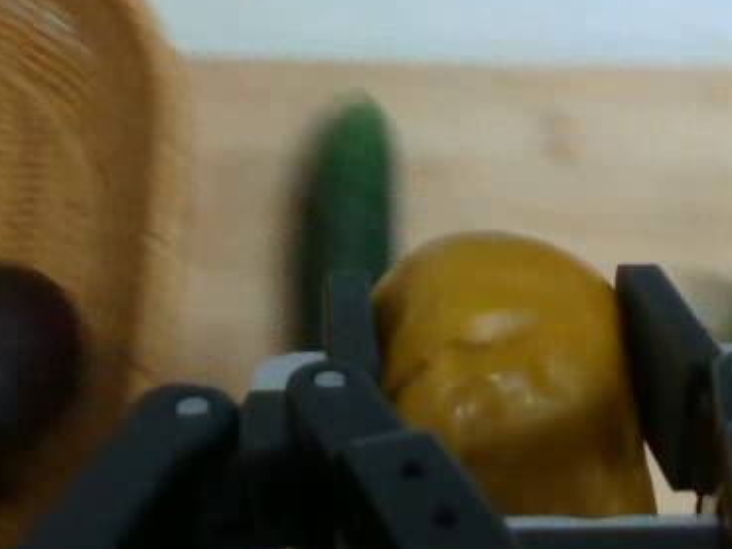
In this picture, how far from the camera is pixel (x=265, y=186)? (Unit: mm) Tell me briefly.
Answer: About 469 mm from the camera.
Tell me the depth offset from the yellow-brown pepper near (x=510, y=364) to pixel (x=289, y=12). (Unit: mm) Tell me briefly.
Answer: Depth difference is 341 mm.
Please report the distance between the lens and pixel (x=129, y=287). (Unit: mm) Tell me briefly.
Answer: Its depth is about 422 mm.
